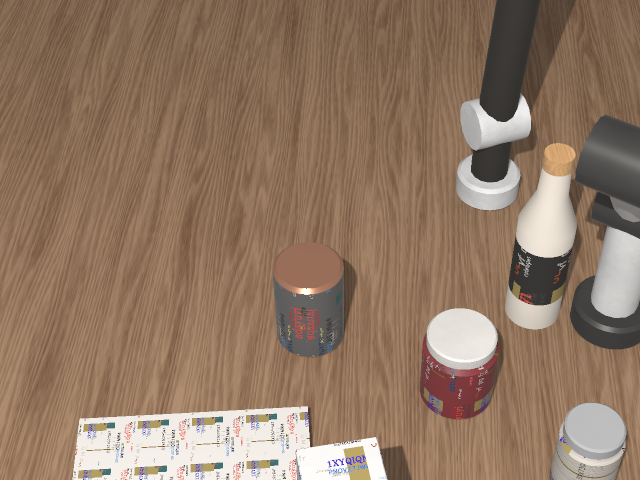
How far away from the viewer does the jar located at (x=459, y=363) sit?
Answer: 108.2 centimeters
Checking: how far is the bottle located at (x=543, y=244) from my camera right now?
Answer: 113.6 centimeters
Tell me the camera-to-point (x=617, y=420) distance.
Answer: 102.9 centimeters
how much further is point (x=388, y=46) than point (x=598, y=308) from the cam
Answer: 40.2 centimeters
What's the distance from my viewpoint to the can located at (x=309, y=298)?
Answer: 113.6 centimeters
